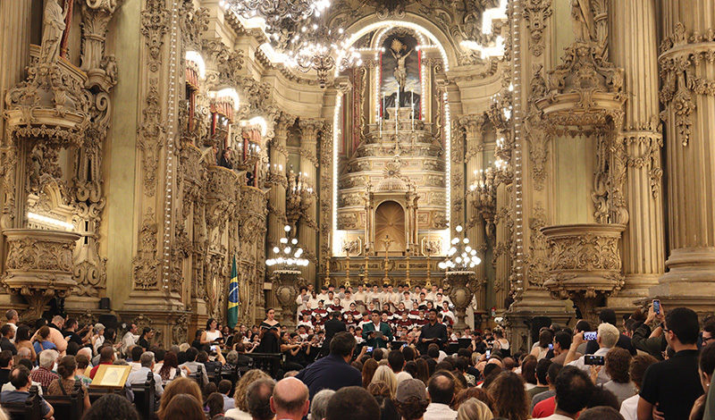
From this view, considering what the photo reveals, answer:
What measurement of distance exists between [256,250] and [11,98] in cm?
1754

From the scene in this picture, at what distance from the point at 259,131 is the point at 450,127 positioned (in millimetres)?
9413

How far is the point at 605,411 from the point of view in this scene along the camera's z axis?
3.94 m

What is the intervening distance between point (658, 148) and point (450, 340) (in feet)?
24.4

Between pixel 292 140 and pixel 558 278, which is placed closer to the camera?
pixel 558 278

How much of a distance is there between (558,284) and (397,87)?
2770cm

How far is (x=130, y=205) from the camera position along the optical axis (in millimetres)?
20234

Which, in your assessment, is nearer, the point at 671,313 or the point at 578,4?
the point at 671,313

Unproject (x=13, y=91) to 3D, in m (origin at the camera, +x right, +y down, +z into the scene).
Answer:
(-6.61, -2.28, 16.47)

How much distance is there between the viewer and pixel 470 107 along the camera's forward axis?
36.7 metres

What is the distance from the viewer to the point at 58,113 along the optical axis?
1634cm

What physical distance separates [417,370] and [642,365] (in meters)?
3.21

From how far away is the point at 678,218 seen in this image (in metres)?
11.4

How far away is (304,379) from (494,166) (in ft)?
92.7

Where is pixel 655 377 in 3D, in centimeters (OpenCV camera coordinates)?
(195, 110, 561)

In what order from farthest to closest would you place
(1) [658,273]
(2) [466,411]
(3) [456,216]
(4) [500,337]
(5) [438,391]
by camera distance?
(3) [456,216]
(4) [500,337]
(1) [658,273]
(5) [438,391]
(2) [466,411]

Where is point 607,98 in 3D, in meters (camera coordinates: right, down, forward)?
(4.06, -1.81, 13.91)

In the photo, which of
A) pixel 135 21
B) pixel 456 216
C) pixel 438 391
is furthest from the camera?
pixel 456 216

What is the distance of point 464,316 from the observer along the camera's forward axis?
102ft

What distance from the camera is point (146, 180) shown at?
20.2m

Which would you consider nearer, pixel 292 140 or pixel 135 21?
pixel 135 21

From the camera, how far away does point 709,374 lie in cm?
473

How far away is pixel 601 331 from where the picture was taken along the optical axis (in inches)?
313
